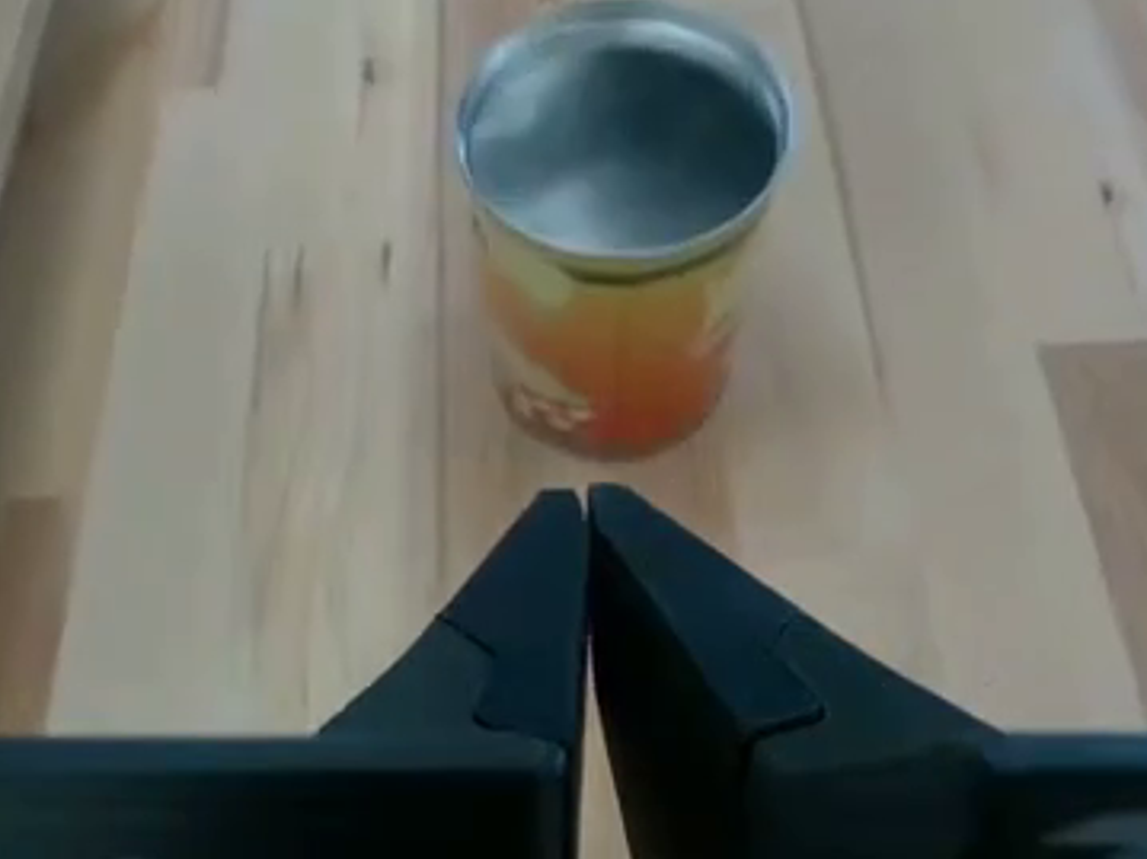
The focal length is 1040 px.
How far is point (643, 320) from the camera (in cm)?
21.0
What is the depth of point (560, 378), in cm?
23.8
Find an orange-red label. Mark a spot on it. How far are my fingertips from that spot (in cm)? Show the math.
Where the fingertips would meet: pixel (579, 532), depth ≈ 11.0 cm
Orange-red label: pixel (611, 343), depth ≈ 21.8 cm
Forward = object depth - fingertip depth = 21.8 - 11.0 = 10.8 cm
Right of the fingertips ≈ 1.7 cm
Down from the fingertips ≈ -2.1 cm
Distance = sqrt(forward^2 + right^2 + down^2) = sqrt(10.8^2 + 1.7^2 + (-2.1)^2) = 11.1 cm
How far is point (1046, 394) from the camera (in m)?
0.270
